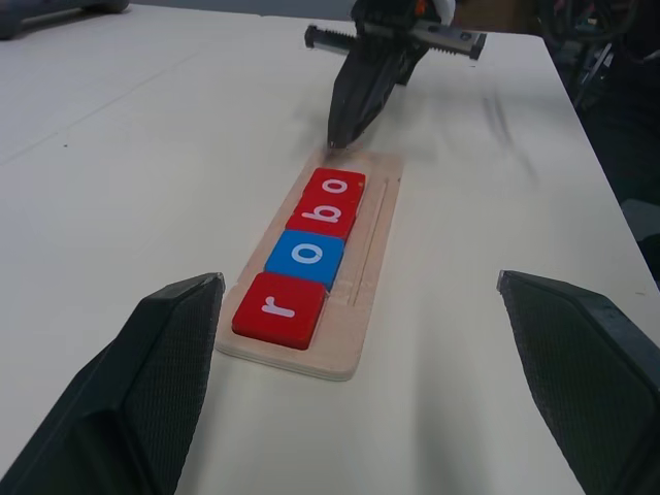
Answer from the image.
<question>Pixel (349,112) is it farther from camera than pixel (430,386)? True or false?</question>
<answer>true</answer>
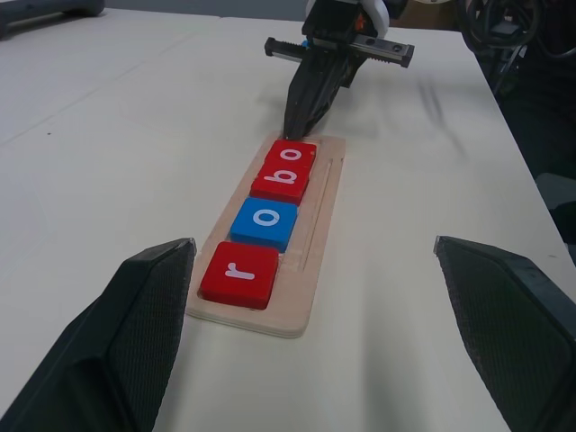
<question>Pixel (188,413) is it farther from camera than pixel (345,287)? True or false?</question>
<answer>false</answer>
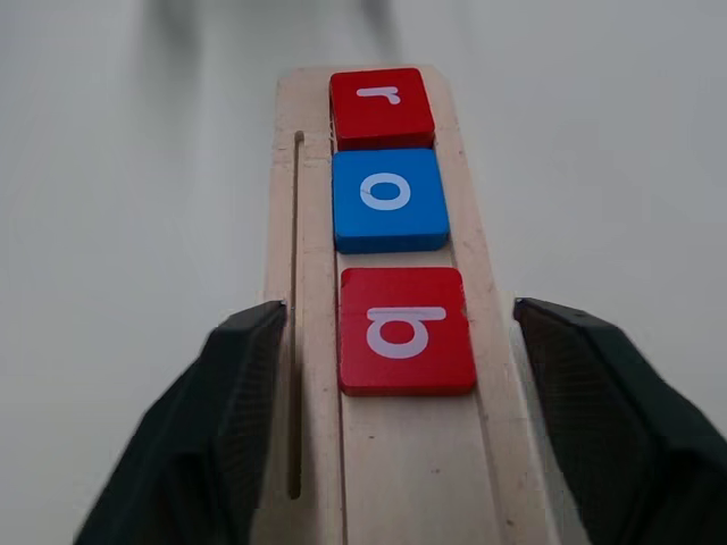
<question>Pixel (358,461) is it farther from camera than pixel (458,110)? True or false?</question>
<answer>false</answer>
